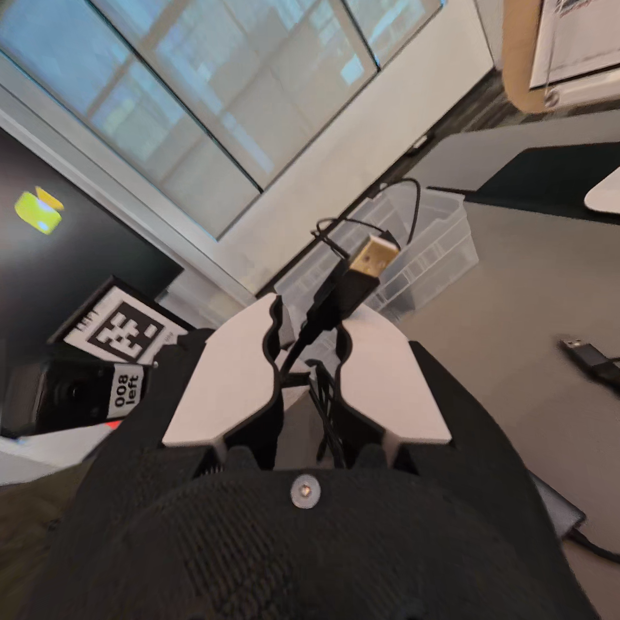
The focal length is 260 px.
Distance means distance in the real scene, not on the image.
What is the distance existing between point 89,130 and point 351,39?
2.369m

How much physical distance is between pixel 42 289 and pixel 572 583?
181.5 cm

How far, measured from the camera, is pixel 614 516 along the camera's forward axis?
163 mm

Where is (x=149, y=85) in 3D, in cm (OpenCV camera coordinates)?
(-132.5, -185.3, 214.9)

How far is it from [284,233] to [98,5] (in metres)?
2.099

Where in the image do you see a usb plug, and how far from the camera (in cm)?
(360, 280), 9.1 cm

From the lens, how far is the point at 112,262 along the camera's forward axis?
1.271 metres

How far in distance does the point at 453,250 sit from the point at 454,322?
9.1 centimetres

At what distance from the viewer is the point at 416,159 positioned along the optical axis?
8.257 ft

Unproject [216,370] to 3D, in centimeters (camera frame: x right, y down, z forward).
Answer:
(-3.0, 1.9, 8.3)

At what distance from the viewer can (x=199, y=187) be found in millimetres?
2538

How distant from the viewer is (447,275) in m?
0.351

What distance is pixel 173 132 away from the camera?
231.5 centimetres

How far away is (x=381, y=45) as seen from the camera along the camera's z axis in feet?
7.670

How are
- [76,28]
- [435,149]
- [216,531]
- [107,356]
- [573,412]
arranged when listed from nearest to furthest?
[216,531]
[573,412]
[435,149]
[107,356]
[76,28]

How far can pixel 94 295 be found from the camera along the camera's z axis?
0.773 metres

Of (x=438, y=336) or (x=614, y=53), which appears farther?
(x=438, y=336)

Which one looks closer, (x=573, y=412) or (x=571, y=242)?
(x=573, y=412)

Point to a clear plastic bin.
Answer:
[429, 255]
